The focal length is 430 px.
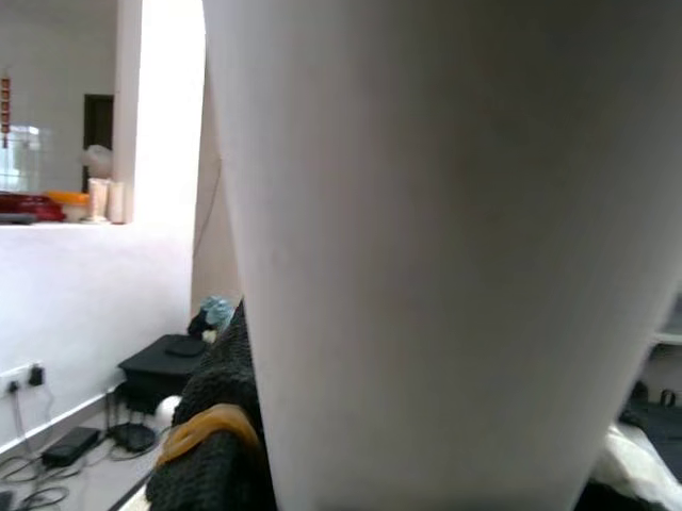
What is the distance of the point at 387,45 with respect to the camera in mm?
45

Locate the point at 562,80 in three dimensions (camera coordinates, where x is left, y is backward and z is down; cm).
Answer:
(-2.2, -4.4, -1.7)

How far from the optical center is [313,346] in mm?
54

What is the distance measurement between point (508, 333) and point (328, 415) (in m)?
0.025

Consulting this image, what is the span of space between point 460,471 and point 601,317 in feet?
0.083

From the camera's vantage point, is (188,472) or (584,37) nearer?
(584,37)

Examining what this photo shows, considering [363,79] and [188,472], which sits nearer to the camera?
[363,79]

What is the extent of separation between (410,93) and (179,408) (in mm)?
66

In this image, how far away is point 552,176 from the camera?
4.6cm

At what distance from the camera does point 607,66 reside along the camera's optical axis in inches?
1.71

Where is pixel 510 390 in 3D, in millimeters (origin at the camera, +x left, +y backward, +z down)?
(-20, -51, 17)

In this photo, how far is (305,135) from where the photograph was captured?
0.161 feet

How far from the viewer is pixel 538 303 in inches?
1.93

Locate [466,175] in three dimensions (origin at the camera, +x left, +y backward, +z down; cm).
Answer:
(-1.4, -4.8, -0.8)

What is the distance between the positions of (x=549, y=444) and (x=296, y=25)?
5.8 centimetres

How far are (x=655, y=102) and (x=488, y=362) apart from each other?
33mm

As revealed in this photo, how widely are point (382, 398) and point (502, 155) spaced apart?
3.1 centimetres

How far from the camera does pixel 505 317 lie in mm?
49

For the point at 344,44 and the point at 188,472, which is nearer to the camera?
the point at 344,44

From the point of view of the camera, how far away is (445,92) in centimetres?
4.5

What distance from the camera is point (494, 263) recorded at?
4.8cm
